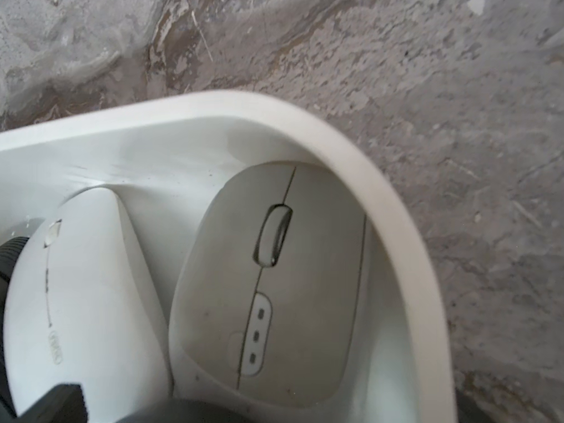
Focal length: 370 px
checking depth order, the spot at pixel column 417, row 115 or the spot at pixel column 50, row 96 nearer the camera?
the spot at pixel column 417, row 115

How far off is the spot at pixel column 556, row 323 from whoever took this picture?
11.7 cm

Is the gap between the camera and the spot at pixel column 99, row 59 smaller than 9 cm? Reply YES or NO.
NO

What's the depth of the spot at pixel column 507, row 361 in this frame?
12.2 cm

camera to the spot at pixel column 499, row 254 distance pls
12.2 cm

